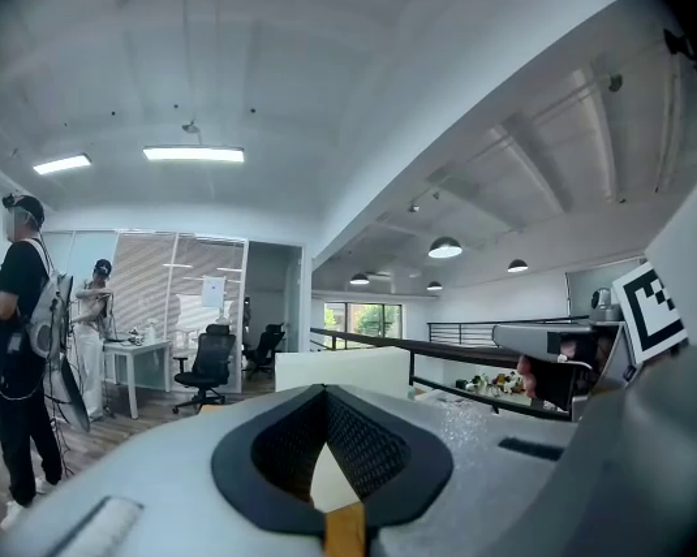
estimated 3D distance, the spot at pixel (236,124) to the spot at pixel (242,384): 3.9m
direct distance the spot at pixel (173,272)–the spot at pixel (459,359): 3.3m
the spot at pixel (242,384) camera depth: 2.6m
depth of the spot at pixel (266,210): 2.9m
camera range to the spot at pixel (173,272): 2.2m
